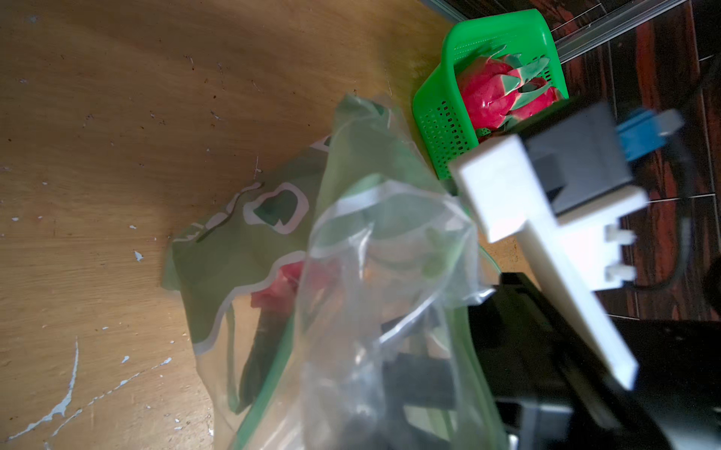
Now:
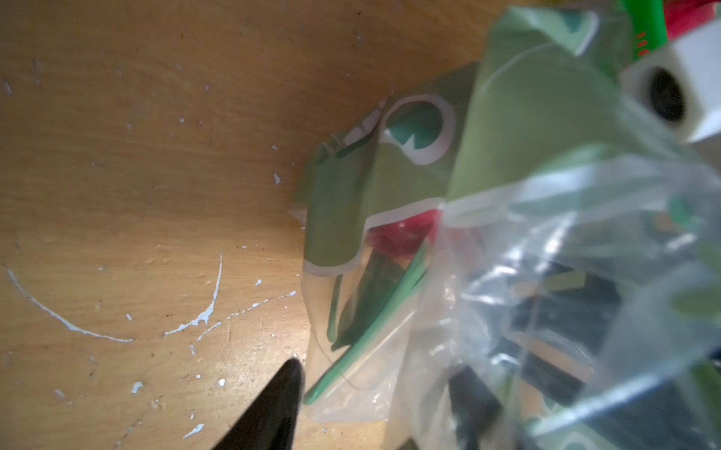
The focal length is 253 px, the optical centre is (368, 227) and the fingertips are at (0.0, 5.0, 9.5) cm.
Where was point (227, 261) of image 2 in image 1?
[85, 346]
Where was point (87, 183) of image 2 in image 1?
out of view
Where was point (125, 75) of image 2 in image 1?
out of view
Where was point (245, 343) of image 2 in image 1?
[114, 424]
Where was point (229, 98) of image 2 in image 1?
[73, 190]
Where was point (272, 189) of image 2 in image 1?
[134, 267]
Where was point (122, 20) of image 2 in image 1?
out of view
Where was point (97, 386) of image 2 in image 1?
out of view
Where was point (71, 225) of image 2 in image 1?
out of view
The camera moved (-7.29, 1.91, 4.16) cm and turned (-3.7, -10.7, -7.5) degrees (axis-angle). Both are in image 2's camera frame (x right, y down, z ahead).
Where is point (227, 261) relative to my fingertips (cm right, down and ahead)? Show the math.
Match in image 1: (85, 346)
Lens distortion: small
With the camera's turn undone = (85, 346) rotated by (3.7, 10.7, 7.5) degrees = (169, 281)
Shift in x = 169 - 227 = -58 px
Pixels from centre = 169 - 368 = -199 px
Depth = (focal length · move right - pixels from centre · move ahead) / shift = (253 · (-7.29) - (-199) · 4.16) / (-58) = (-1844.37 - (-827.84)) / (-58) = -1016.53 / (-58) = 17.5 cm
Right of the camera ≈ -9.9 cm
Down from the camera ≈ 2.2 cm
Offset = (right, down, depth) - fingertips = (-9.9, 2.2, 17.5) - (0.0, 5.0, 9.5) = (-9.9, -2.8, 8.0) cm
Between the fingers? no
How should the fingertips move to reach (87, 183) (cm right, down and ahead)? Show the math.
Match in image 1: out of view, so can't triangulate
Depth ≈ 14.4 cm
Right of the camera = (x - centre x) · depth / focal length = (87 - 368) · 14.4 / 253 = -16.0 cm
Down from the camera = (y - centre y) · depth / focal length = (183 - 227) · 14.4 / 253 = -2.5 cm
Offset = (right, down, depth) - fingertips = (-16.0, -2.5, 14.4) - (0.0, 5.0, 9.5) = (-16.0, -7.5, 4.9) cm
Between the fingers? no
